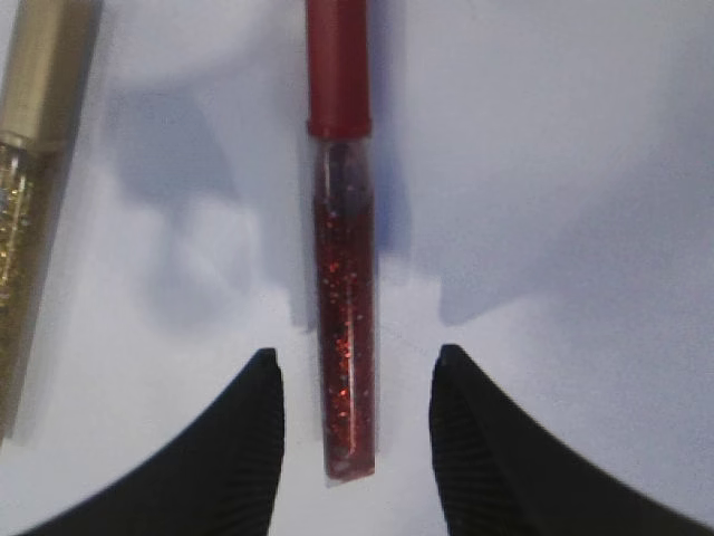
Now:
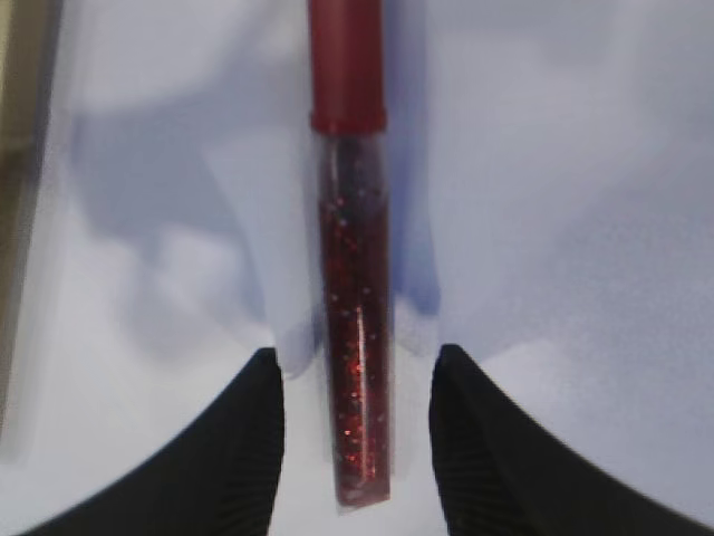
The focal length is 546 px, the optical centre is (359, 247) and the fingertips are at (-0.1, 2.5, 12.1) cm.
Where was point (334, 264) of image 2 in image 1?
[325, 251]
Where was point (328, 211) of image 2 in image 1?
[321, 205]
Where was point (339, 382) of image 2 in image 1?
[329, 359]
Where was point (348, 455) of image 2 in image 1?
[337, 427]
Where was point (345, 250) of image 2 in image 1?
[335, 238]
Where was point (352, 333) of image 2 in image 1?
[341, 314]
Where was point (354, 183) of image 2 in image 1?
[343, 181]
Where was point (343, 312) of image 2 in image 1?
[333, 294]
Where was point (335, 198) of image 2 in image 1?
[327, 193]
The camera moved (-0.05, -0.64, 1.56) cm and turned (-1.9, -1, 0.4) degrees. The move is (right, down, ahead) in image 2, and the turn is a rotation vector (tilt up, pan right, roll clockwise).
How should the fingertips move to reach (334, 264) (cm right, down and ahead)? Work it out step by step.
Same point in image 1: (325, 251)
Lens distortion: small
With the camera's turn undone = (325, 251) rotated by (1.9, 1, -0.4) degrees = (335, 233)
Parallax in y = 233 - 264 = -31 px
Pixels from centre = 233 - 247 = -14 px
Depth = (focal length × move down - pixels from centre × move ahead) / parallax = (546 × (-0.64) - (-14) × 1.56) / (-31) = (-349.44 - (-21.84)) / (-31) = -327.6 / (-31) = 10.6 cm
Right of the camera = (x - centre x) × depth / focal length = (334 - 359) × 10.6 / 546 = -0.5 cm
Down from the camera = (y - centre y) × depth / focal length = (264 - 247) × 10.6 / 546 = 0.3 cm
Offset = (right, down, depth) - fingertips = (-0.5, 0.3, 10.6) - (-0.1, 2.5, 12.1) = (-0.4, -2.2, -1.5) cm
Between the fingers? no
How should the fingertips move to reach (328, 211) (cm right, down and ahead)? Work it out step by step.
Same point in image 1: (321, 205)
Lens distortion: small
With the camera's turn undone = (321, 205) rotated by (1.9, 1, -0.4) degrees = (330, 187)
Parallax in y = 187 - 211 = -24 px
Pixels from centre = 187 - 247 = -60 px
Depth = (focal length × move down - pixels from centre × move ahead) / parallax = (546 × (-0.64) - (-60) × 1.56) / (-24) = (-349.44 - (-93.6)) / (-24) = -255.84 / (-24) = 10.7 cm
Right of the camera = (x - centre x) × depth / focal length = (328 - 359) × 10.7 / 546 = -0.6 cm
Down from the camera = (y - centre y) × depth / focal length = (211 - 247) × 10.7 / 546 = -0.7 cm
Offset = (right, down, depth) - fingertips = (-0.6, -0.7, 10.7) - (-0.1, 2.5, 12.1) = (-0.5, -3.2, -1.4) cm
Between the fingers? no
